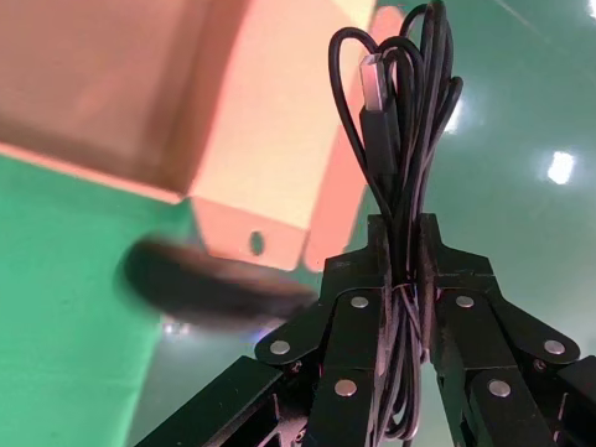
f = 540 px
**Question:** Farther one, pixel (x=467, y=159) or pixel (x=416, y=130)?
A. pixel (x=416, y=130)
B. pixel (x=467, y=159)
**Answer:** B. pixel (x=467, y=159)

**Question:** If you measured straight from pixel (x=254, y=406) to pixel (x=416, y=130) with a ruler, what would you get?
A. 129 millimeters
B. 80 millimeters
**Answer:** B. 80 millimeters

**Question:** From the camera's point of view, is pixel (x=21, y=240) or pixel (x=421, y=107) farther away?
A. pixel (x=21, y=240)
B. pixel (x=421, y=107)
**Answer:** A. pixel (x=21, y=240)

**Question:** In this picture, how far from the camera is pixel (x=353, y=193)?
A. 301 millimeters
B. 427 millimeters
C. 860 millimeters
D. 606 millimeters
**Answer:** D. 606 millimeters

**Question:** Give the depth of pixel (x=325, y=410) relative to the camera.
A. 145 millimeters
B. 84 millimeters
**Answer:** B. 84 millimeters

**Question:** Can you tell how far pixel (x=254, y=406) is from the camera?
A. 91 millimeters
B. 198 millimeters
**Answer:** A. 91 millimeters

